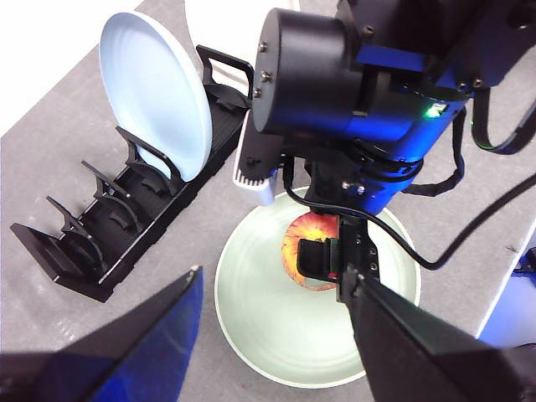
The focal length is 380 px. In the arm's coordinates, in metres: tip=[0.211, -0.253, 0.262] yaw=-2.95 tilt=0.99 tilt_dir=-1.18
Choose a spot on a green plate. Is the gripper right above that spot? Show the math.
Green plate: at (260, 336)
Going straight down, the gripper lands at: (360, 389)
Error right in the picture: about -0.087 m
Error up in the picture: about 0.050 m
Picture right, in the arm's axes = (cos(yaw), sin(yaw)) = (cos(-2.95), sin(-2.95)) = (-0.982, -0.190)
Picture up, in the arm's axes = (-sin(yaw), cos(yaw)) = (0.190, -0.982)
Move = error right * picture right + error up * picture up = -0.087 * (-0.982, -0.190) + 0.050 * (0.190, -0.982) = (0.095, -0.033) m
New position = tip + move = (0.211, -0.253) + (0.095, -0.033) = (0.306, -0.286) m
Length of the move = sqrt(0.095^2 + (-0.033)^2) = 0.101 m
Lined up (within 0.02 m)? 0.101 >= 0.02, so no
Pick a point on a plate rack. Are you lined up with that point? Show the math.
Plate rack: at (110, 243)
Going straight down, the gripper lands at: (360, 389)
Error right in the picture: about -0.285 m
Error up in the picture: about 0.176 m
Picture right, in the arm's axes = (cos(yaw), sin(yaw)) = (cos(-2.95), sin(-2.95)) = (-0.982, -0.190)
Picture up, in the arm's axes = (-sin(yaw), cos(yaw)) = (0.190, -0.982)
Move = error right * picture right + error up * picture up = -0.285 * (-0.982, -0.190) + 0.176 * (0.190, -0.982) = (0.313, -0.119) m
New position = tip + move = (0.211, -0.253) + (0.313, -0.119) = (0.524, -0.372) m
Length of the move = sqrt(0.313^2 + (-0.119)^2) = 0.335 m
Lined up (within 0.02 m)? 0.335 >= 0.02, so no
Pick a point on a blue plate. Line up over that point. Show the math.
Blue plate: at (155, 93)
Going straight down, the gripper lands at: (360, 389)
Error right in the picture: about -0.193 m
Error up in the picture: about 0.324 m
Picture right, in the arm's axes = (cos(yaw), sin(yaw)) = (cos(-2.95), sin(-2.95)) = (-0.982, -0.190)
Picture up, in the arm's axes = (-sin(yaw), cos(yaw)) = (0.190, -0.982)
Move = error right * picture right + error up * picture up = -0.193 * (-0.982, -0.190) + 0.324 * (0.190, -0.982) = (0.251, -0.281) m
New position = tip + move = (0.211, -0.253) + (0.251, -0.281) = (0.462, -0.534) m
Length of the move = sqrt(0.251^2 + (-0.281)^2) = 0.377 m
Lined up already (within 0.02 m)? 0.377 >= 0.02, so no
